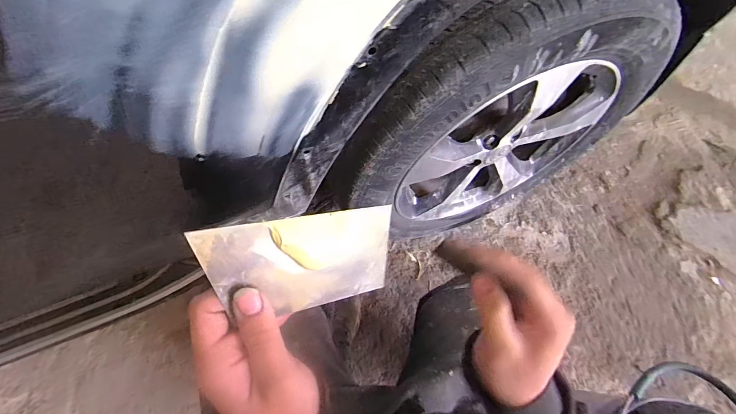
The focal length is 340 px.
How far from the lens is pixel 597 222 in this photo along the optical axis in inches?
42.64

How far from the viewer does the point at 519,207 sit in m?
1.09

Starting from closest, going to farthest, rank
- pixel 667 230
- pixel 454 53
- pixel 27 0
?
1. pixel 27 0
2. pixel 454 53
3. pixel 667 230

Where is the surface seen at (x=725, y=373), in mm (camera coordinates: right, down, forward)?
(938, 437, 902)

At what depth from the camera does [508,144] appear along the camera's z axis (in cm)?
73.6

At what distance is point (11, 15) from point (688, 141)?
5.723ft

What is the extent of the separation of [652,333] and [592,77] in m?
0.76

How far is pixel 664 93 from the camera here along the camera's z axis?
1.28 meters

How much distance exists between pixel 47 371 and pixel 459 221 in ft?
3.90

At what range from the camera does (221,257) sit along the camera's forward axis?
0.706 feet

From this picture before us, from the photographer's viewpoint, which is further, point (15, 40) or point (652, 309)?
point (652, 309)

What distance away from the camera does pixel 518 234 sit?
41.58 inches

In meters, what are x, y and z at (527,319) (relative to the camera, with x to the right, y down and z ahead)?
(0.124, 0.087, 0.266)

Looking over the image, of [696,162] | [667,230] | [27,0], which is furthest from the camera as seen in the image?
[696,162]

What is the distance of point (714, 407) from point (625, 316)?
10.93 inches

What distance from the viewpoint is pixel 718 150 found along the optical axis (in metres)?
1.25

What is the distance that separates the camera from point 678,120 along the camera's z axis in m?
1.28

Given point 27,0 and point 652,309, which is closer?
point 27,0

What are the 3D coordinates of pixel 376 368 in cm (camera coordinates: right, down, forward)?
(2.3, 42.0, 89.5)

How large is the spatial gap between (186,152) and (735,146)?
5.785ft

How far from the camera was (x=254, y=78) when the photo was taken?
0.27 meters

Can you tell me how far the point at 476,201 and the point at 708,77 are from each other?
115.3 cm

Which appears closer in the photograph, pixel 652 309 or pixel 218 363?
pixel 218 363
